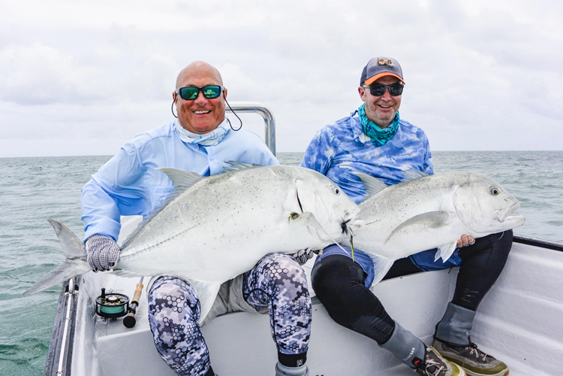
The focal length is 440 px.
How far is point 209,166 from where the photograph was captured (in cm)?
238

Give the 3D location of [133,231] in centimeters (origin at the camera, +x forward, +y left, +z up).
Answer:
(203, 68, -20)

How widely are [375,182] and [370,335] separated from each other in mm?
893

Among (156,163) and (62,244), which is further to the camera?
(156,163)

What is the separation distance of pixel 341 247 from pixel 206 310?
0.94 metres

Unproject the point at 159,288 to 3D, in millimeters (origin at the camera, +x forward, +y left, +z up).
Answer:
(1840, 510, -419)

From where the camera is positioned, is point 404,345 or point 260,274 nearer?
point 260,274

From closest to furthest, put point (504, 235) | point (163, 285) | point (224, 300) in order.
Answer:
point (163, 285), point (224, 300), point (504, 235)

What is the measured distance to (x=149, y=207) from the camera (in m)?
2.53

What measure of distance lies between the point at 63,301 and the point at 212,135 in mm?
1073

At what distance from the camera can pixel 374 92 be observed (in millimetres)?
3068

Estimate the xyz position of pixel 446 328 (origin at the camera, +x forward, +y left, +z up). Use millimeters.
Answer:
(2680, -1003, -852)

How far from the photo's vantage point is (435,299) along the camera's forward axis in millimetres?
2961

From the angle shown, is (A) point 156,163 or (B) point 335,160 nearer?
(A) point 156,163

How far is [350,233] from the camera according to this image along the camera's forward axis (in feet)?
7.04

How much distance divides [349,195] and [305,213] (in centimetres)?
116

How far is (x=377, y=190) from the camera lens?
8.82 ft

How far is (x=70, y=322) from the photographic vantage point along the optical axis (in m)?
1.81

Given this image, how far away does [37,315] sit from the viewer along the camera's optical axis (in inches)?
231

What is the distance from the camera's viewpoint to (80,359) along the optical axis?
1.80 metres

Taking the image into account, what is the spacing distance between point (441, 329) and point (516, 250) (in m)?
0.77

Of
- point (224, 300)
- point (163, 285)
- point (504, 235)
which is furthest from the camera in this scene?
point (504, 235)

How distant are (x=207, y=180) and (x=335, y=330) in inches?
47.7
